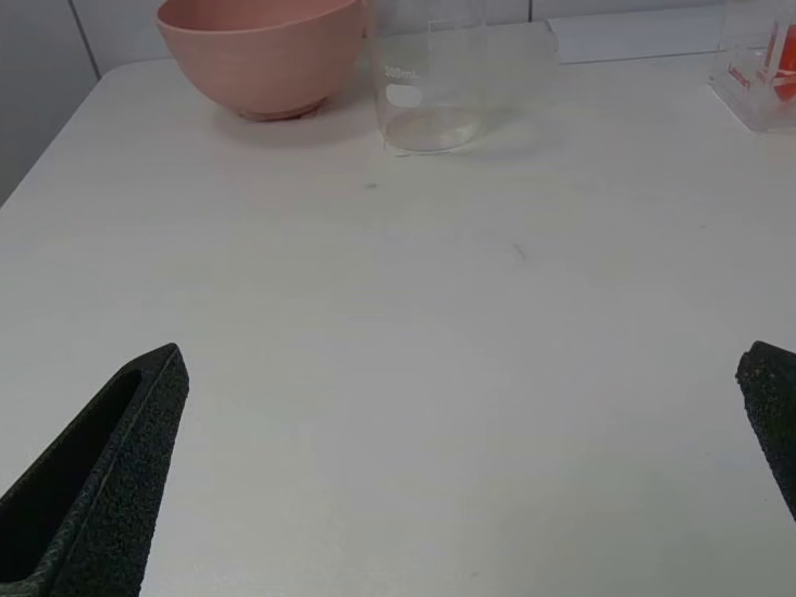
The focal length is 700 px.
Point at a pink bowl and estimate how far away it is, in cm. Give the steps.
Location: (262, 50)
Edges: (176, 60), (355, 60)
Size in pixels = 355 - 176 = 179 px
Real size ~ 12.2 cm
Distance from the camera = focal length * real size / size in pixels = 700 * 12.2 / 179 = 47.7 cm
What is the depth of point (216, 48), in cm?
45.1
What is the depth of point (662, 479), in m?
0.260
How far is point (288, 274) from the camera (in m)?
0.369
